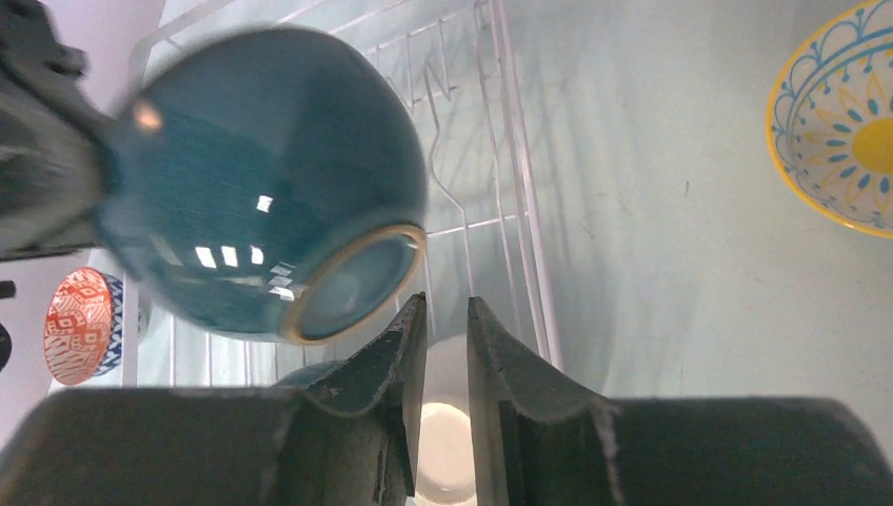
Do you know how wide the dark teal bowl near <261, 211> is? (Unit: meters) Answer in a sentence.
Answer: A grasp on the dark teal bowl near <261, 211> requires a jaw opening of about 0.099 meters.
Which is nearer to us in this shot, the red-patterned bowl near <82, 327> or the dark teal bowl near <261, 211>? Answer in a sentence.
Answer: Looking at the red-patterned bowl near <82, 327> and the dark teal bowl near <261, 211>, the camera sits closer to the dark teal bowl.
